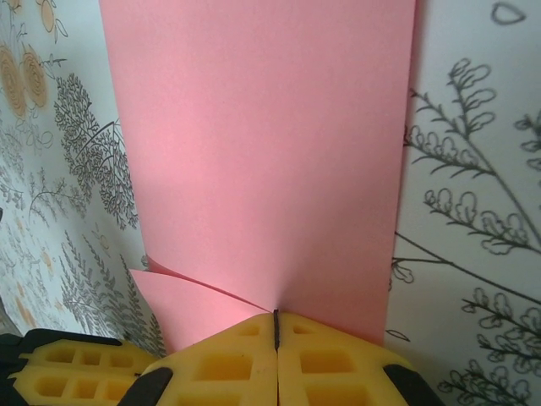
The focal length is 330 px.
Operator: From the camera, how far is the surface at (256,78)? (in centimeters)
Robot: 7.6
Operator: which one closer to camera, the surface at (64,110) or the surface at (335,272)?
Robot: surface at (335,272)
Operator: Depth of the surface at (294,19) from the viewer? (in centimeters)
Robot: 6.6
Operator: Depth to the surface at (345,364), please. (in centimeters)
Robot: 7.0
